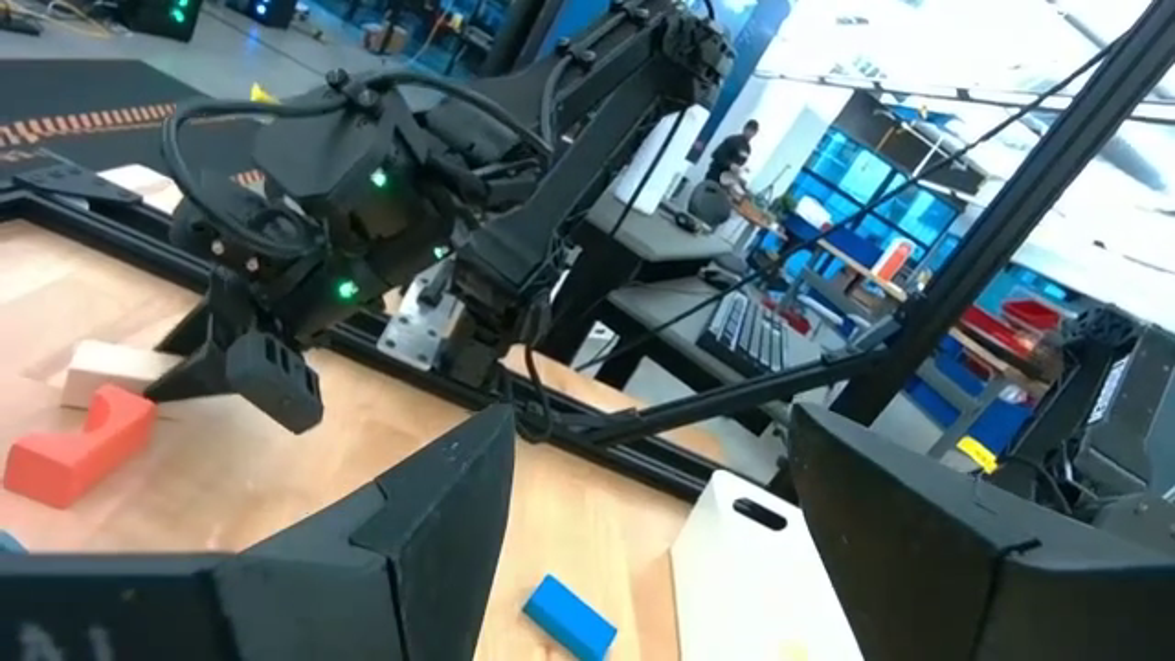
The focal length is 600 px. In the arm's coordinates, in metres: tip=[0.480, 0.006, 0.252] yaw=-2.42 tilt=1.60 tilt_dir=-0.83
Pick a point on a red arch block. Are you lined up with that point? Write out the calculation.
Red arch block: at (78, 447)
Going straight down, the gripper lands: below the picture
Offset right in the picture ≈ -0.192 m
Offset up in the picture ≈ 0.159 m
Picture right, in the arm's axes = (cos(yaw), sin(yaw)) = (cos(-2.42), sin(-2.42)) = (-0.751, -0.661)
Picture up, in the arm's axes = (-sin(yaw), cos(yaw)) = (0.661, -0.751)
Move = offset right × picture right + offset up × picture up = -0.192 × (-0.751, -0.661) + 0.159 × (0.661, -0.751) = (0.249, 0.008) m
New position = tip + move = (0.480, 0.006) + (0.249, 0.008) = (0.729, 0.014) m
Length of the move = √(0.249² + 0.008²) = 0.249 m
Lined up (within 0.02 m)? 0.249 ≥ 0.02, so no
